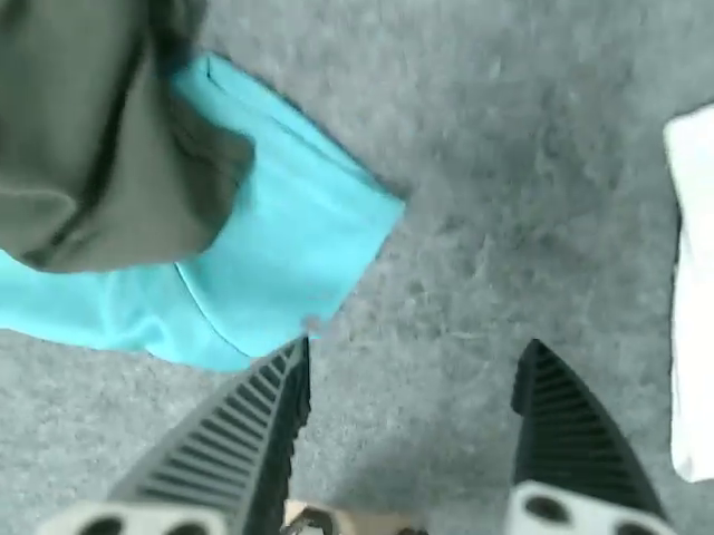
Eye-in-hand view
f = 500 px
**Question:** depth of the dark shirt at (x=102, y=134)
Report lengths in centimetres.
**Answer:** 17.5

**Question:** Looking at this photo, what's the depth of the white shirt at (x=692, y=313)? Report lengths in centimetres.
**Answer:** 24.5

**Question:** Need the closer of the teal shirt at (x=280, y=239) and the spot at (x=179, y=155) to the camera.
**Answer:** spot at (x=179, y=155)

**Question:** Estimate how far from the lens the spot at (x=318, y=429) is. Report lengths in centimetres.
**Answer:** 24.8

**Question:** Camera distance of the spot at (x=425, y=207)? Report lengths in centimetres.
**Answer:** 23.0

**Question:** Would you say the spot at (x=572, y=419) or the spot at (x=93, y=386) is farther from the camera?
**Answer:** spot at (x=93, y=386)

